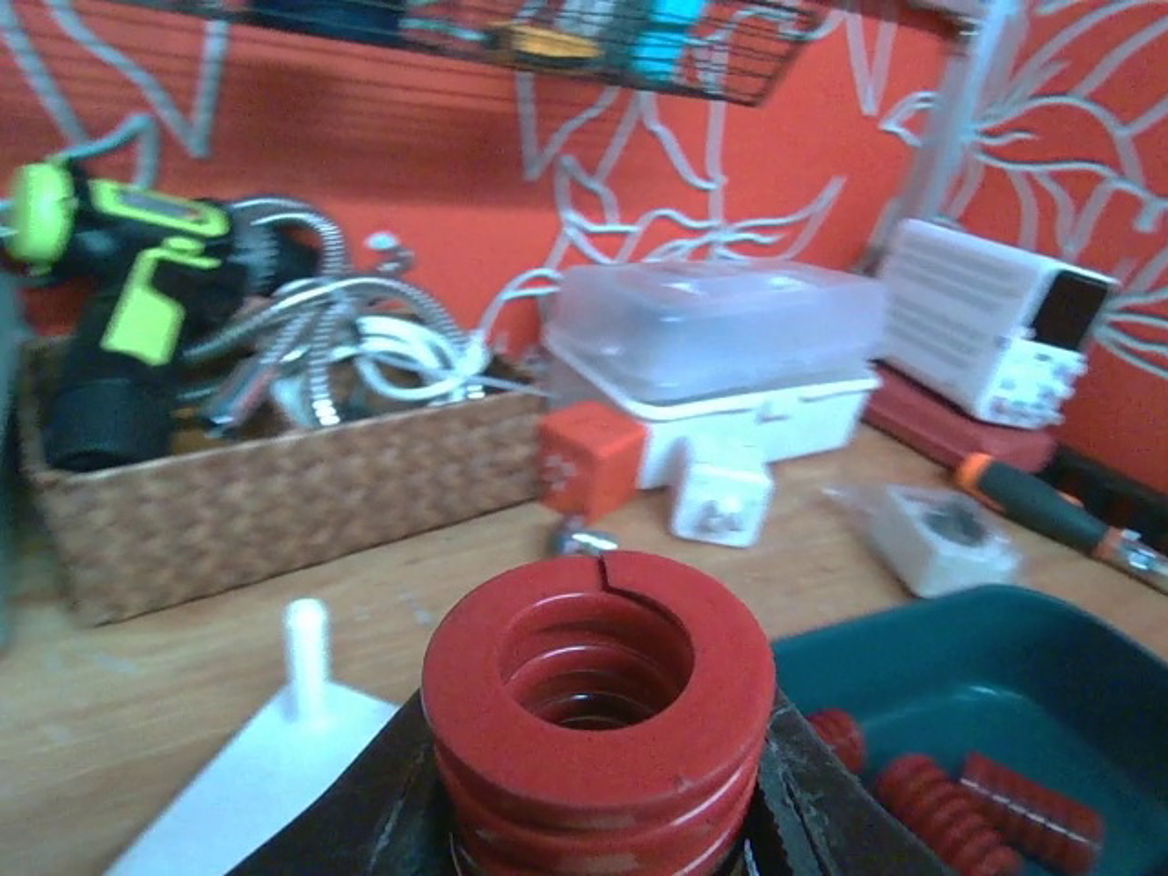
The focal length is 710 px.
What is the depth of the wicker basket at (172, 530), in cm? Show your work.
Physical size: about 20.6 cm
Opposite edges: (29, 477), (450, 524)
Apparent size = sqrt((450 - 29)^2 + (524 - 477)^2) = 424 px
Distance = focal length * physical size / apparent size = 710 * 20.6 / 424 = 34.5 cm
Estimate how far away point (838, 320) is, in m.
0.567
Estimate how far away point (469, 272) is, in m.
0.585
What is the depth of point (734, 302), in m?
0.510
